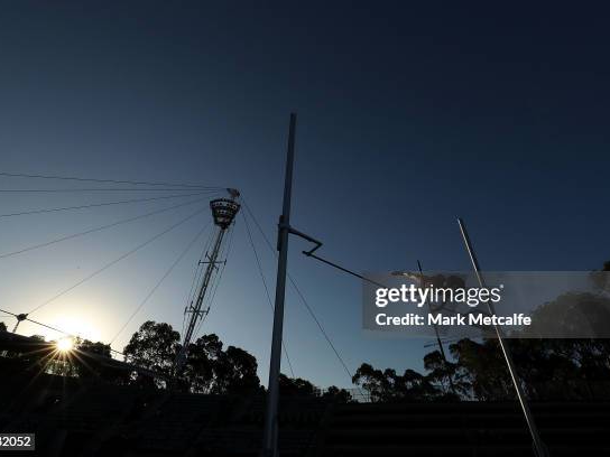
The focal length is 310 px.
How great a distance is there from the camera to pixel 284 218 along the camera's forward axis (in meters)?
4.54

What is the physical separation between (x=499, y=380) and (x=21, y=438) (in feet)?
157

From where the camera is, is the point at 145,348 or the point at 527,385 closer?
the point at 527,385

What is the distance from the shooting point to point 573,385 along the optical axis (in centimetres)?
2136

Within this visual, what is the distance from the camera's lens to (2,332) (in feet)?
57.5

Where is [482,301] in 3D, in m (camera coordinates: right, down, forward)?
(4.46, 1.84, 8.00)

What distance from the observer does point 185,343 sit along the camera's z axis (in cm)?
3330

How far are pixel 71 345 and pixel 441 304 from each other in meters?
22.6

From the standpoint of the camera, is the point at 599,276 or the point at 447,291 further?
the point at 599,276

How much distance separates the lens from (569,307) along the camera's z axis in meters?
33.7

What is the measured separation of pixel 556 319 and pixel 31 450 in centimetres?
4632

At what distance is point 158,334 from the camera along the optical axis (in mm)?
55560

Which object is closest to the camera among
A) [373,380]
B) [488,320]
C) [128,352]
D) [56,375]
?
[488,320]

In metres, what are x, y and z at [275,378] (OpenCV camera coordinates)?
(-0.32, 1.56, 3.28)

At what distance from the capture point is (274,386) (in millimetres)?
3290

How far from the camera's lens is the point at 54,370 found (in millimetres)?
30821

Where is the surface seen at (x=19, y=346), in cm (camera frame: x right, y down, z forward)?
(-1782, 734, 1928)

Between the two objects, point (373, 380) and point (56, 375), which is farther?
point (373, 380)

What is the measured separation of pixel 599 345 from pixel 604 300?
568 cm

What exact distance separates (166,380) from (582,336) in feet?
134

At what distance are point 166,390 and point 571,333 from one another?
40.6 m

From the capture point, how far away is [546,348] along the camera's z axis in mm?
37690

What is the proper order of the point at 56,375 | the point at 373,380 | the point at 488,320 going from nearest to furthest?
the point at 488,320 < the point at 56,375 < the point at 373,380
